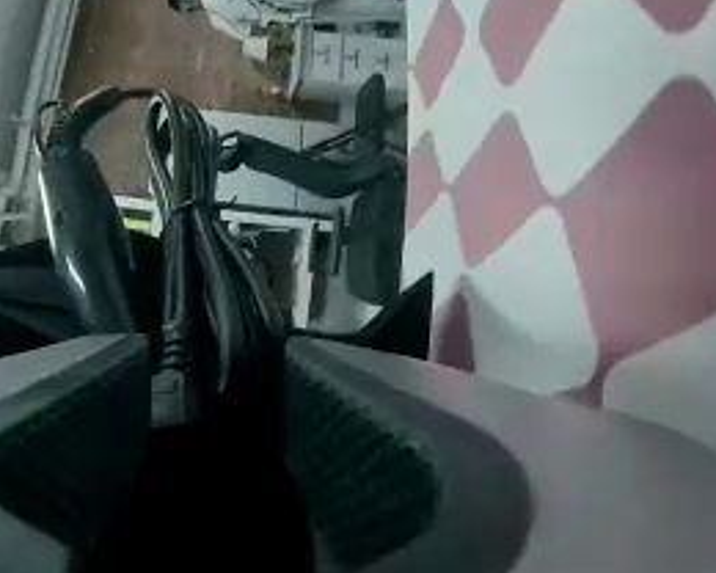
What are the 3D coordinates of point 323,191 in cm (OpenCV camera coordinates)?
(-13.7, -39.6, 177.0)

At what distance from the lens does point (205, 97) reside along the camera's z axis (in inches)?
103.29

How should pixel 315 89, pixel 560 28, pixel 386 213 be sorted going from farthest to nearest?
pixel 315 89 > pixel 386 213 > pixel 560 28

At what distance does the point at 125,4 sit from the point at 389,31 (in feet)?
6.737

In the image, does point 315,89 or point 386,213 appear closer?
point 386,213

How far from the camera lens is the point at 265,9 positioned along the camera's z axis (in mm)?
1688

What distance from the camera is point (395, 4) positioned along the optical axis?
207.6cm

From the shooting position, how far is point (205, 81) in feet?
8.519

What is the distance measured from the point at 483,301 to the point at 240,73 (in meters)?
2.956

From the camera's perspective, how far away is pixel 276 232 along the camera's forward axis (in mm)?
2376

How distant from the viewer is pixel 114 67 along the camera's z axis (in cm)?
240.1

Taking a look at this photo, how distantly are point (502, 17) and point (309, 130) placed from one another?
2195 mm

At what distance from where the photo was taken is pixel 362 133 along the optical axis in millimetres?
1927

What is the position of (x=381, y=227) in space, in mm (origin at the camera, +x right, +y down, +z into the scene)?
(88, -210, 1565)

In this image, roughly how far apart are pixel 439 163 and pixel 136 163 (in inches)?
113.58

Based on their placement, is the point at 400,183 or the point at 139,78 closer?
the point at 400,183

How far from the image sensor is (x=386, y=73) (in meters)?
2.392

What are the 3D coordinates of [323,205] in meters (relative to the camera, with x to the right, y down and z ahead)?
(-0.181, -0.442, 2.331)

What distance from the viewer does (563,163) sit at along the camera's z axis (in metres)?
0.192

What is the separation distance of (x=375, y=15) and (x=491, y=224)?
234.5 cm

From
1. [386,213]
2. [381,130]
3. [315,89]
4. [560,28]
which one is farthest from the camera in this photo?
[315,89]

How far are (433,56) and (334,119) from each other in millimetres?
2686

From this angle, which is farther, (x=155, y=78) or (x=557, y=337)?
(x=155, y=78)
